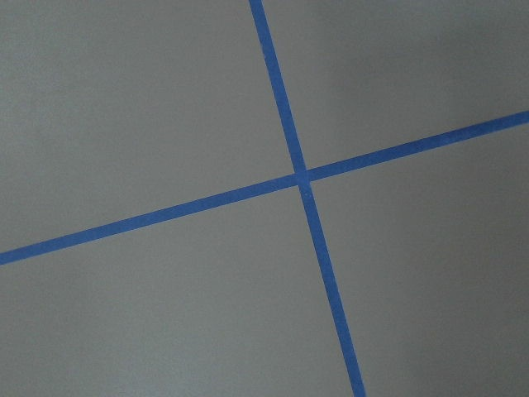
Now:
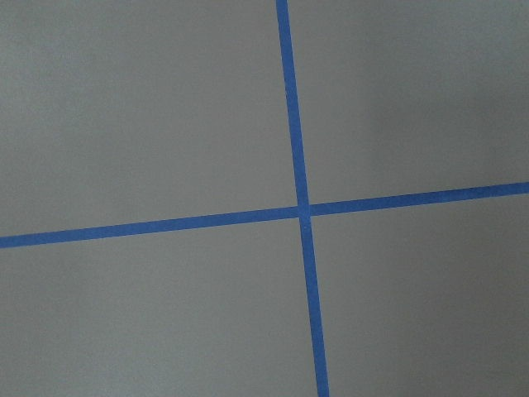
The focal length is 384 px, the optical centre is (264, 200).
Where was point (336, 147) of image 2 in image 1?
[326, 105]
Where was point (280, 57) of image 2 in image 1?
[252, 19]
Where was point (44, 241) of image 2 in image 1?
[39, 252]
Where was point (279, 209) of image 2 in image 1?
[276, 180]
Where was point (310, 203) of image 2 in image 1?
[307, 168]
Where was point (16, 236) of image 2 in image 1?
[10, 251]
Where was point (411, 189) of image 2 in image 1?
[409, 137]
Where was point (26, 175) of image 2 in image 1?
[9, 187]
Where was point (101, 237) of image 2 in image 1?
[97, 238]
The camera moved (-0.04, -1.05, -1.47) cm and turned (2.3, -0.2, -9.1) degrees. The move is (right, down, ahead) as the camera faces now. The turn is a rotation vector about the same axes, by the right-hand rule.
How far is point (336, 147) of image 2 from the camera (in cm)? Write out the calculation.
In image 1: (326, 105)
Lens distortion: small
With the camera's turn undone = (326, 105) rotated by (-2.3, 0.2, 9.1) degrees = (340, 132)
Parallax in y = 132 - 147 = -15 px
Pixels from centre = 132 - 200 = -68 px
Depth = (focal length * move down - pixels from centre * move ahead) / parallax = (384 * (-1.05) - (-68) * (-1.47)) / (-15) = (-403.2 - 99.96) / (-15) = -503.16 / (-15) = 33.5 cm
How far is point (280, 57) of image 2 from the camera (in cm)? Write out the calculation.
In image 1: (252, 19)
Lens distortion: small
With the camera's turn undone = (252, 19) rotated by (-2.3, 0.2, 9.1) degrees = (281, 38)
Parallax in y = 38 - 57 = -19 px
Pixels from centre = 38 - 200 = -162 px
Depth = (focal length * move down - pixels from centre * move ahead) / parallax = (384 * (-1.05) - (-162) * (-1.47)) / (-19) = (-403.2 - 238.14) / (-19) = -641.34 / (-19) = 33.8 cm
